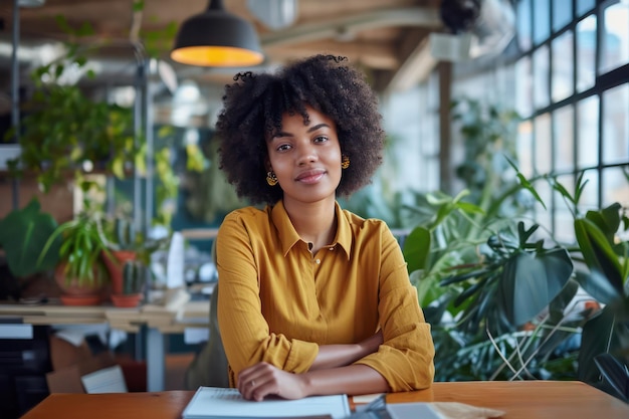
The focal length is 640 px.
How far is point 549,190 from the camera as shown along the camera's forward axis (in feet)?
13.8

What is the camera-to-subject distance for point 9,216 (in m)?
2.69

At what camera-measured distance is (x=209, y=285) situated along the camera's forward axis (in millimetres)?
3426

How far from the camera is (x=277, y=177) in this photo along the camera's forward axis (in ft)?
5.44

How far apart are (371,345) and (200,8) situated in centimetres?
524

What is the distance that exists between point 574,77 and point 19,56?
165 inches

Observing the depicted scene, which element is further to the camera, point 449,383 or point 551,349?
point 551,349

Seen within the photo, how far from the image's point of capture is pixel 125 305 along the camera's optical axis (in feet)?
8.91

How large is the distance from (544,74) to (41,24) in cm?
498

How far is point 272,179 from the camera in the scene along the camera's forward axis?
1762 millimetres

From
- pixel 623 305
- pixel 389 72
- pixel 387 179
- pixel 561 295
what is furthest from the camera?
pixel 389 72

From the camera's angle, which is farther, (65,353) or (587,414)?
(65,353)

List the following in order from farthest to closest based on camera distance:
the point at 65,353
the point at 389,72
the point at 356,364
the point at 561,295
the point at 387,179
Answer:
the point at 389,72
the point at 387,179
the point at 65,353
the point at 561,295
the point at 356,364

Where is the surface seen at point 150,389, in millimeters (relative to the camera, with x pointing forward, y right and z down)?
(2635, -675, 739)

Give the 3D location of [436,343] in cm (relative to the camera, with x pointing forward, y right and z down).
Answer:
(238, 45, 50)

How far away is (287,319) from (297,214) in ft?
0.91

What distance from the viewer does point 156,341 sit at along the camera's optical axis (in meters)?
2.67

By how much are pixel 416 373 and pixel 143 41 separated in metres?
2.49

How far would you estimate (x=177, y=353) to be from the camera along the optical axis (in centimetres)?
538

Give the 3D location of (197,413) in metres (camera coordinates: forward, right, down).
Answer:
(1.20, -0.22, 0.38)

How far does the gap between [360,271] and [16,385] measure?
169 cm

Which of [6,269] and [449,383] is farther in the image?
[6,269]

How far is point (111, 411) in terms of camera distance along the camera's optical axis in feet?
4.12
